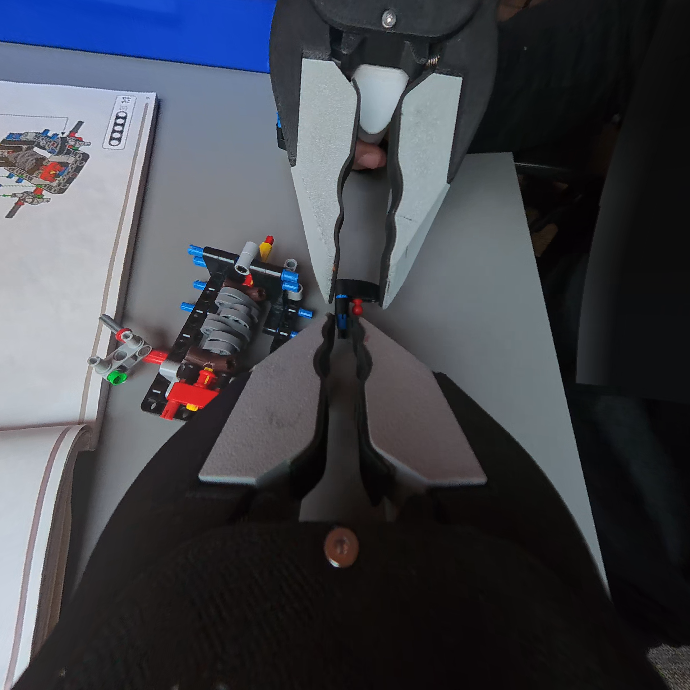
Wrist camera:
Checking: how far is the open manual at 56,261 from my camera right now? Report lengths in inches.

The camera is 6.5 in from the open manual at 56,261.

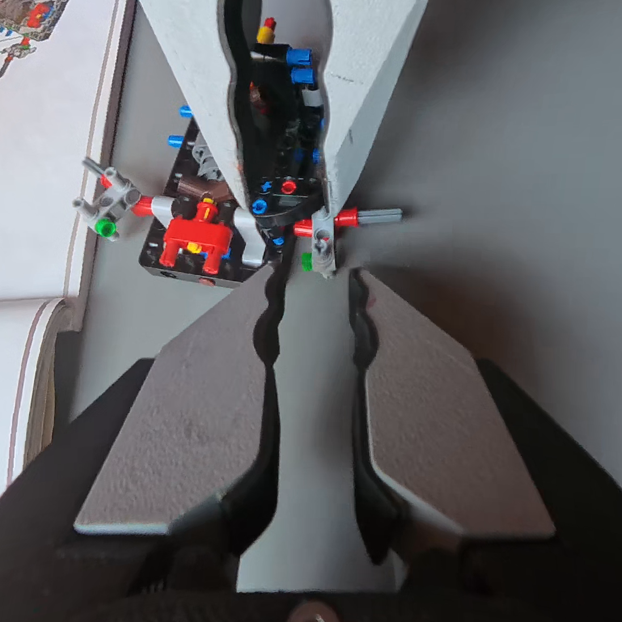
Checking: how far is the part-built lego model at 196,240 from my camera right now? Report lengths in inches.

The camera is 6.2 in from the part-built lego model at 196,240.

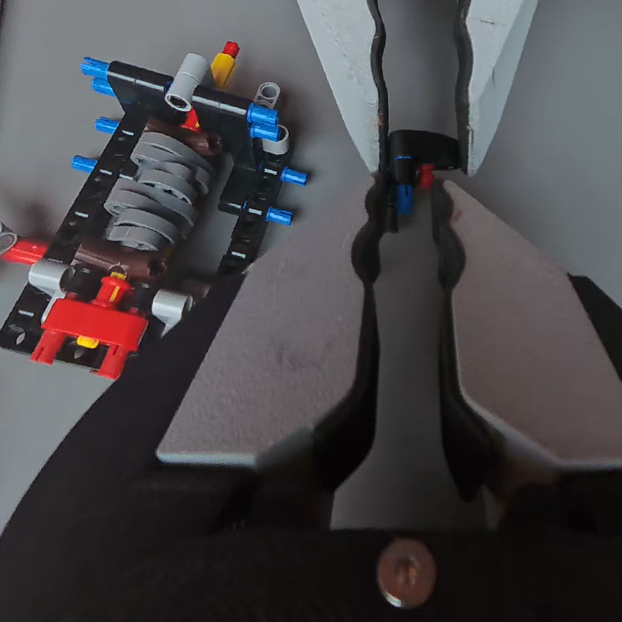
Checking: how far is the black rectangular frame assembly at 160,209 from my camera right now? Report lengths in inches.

The camera is 5.8 in from the black rectangular frame assembly at 160,209.

